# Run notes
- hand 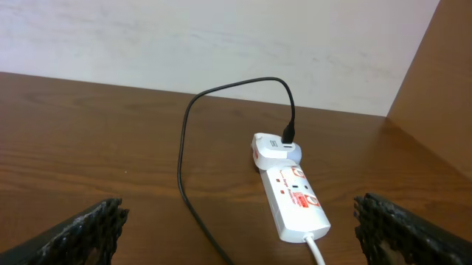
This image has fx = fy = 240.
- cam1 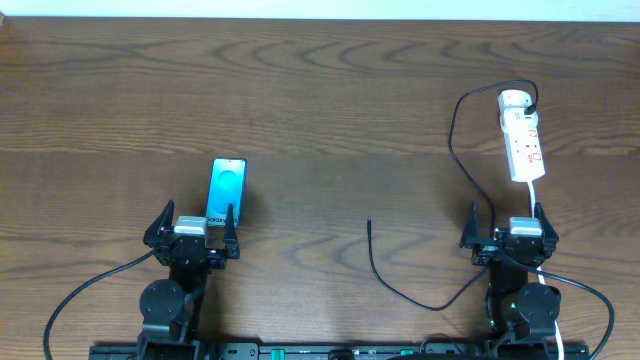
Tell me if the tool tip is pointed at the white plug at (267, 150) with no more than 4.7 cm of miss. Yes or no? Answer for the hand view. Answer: no
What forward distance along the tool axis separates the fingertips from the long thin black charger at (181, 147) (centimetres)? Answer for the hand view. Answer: approx. 26.6 cm
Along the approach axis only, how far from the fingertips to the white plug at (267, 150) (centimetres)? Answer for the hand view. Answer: approx. 23.0 cm
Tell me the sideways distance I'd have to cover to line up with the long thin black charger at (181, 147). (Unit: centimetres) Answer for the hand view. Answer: left by 8.6 cm
